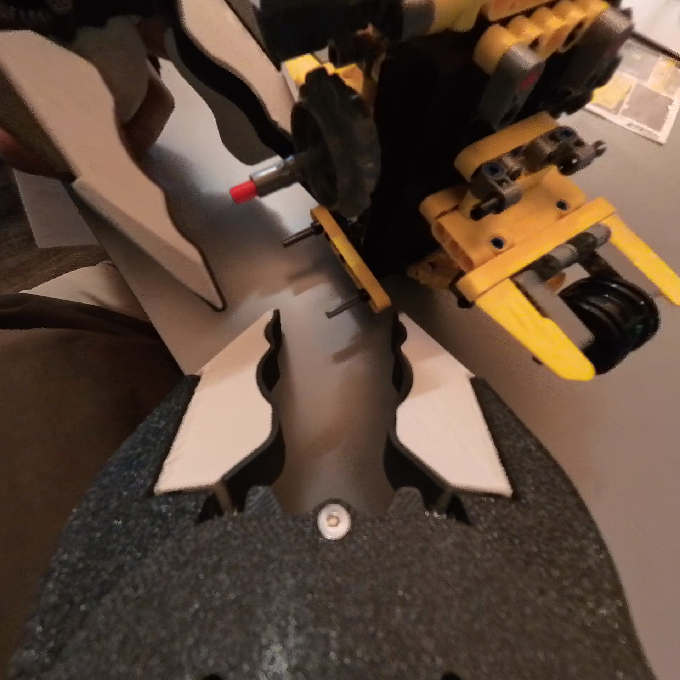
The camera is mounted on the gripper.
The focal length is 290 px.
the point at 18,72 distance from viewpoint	9 centimetres
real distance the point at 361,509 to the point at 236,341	10 centimetres
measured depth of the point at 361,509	13 centimetres
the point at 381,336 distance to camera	16 centimetres
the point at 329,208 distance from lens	10 centimetres
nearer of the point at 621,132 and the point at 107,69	the point at 107,69
